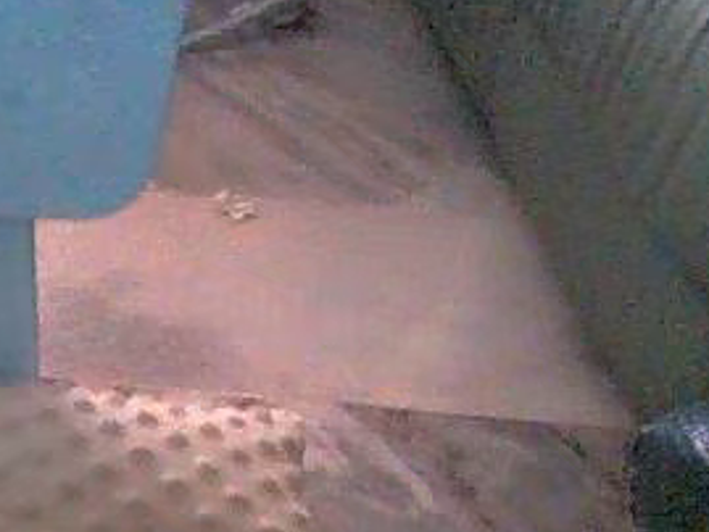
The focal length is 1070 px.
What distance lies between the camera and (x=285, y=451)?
0.470 m

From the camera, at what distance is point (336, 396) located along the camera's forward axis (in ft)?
3.320

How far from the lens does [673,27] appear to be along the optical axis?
0.844m

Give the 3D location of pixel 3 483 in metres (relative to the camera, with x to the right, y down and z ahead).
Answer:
(-0.135, 0.084, 0.396)

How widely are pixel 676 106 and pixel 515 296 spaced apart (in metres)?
0.370

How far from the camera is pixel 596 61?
938 mm

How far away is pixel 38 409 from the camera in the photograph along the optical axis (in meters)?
0.433

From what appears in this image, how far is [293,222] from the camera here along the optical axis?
3.929 feet

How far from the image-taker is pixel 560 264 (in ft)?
3.531

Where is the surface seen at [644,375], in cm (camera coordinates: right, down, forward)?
(24.0, 9.5, 93.5)

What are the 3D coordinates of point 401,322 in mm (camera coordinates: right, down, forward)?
(47, 60, 1105)

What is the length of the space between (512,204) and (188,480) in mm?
907

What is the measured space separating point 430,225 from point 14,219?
82.0 centimetres

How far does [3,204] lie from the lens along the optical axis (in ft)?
1.443

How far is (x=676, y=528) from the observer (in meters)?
0.098
